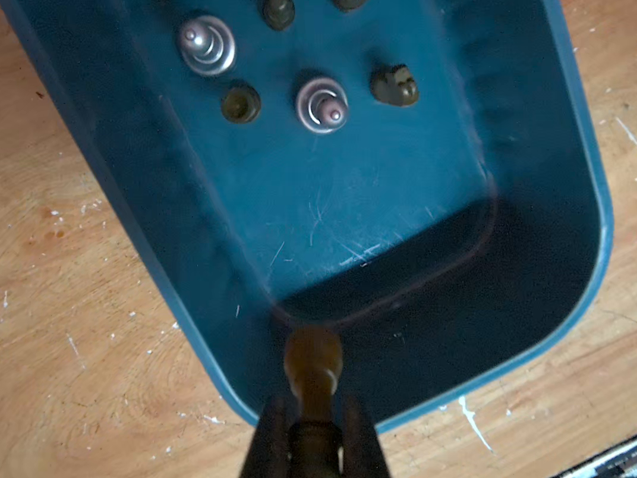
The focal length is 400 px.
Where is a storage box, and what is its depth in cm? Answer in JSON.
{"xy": [350, 202], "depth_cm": 21.0}
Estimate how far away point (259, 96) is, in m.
0.195
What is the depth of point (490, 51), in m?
0.174
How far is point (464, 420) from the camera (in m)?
0.246
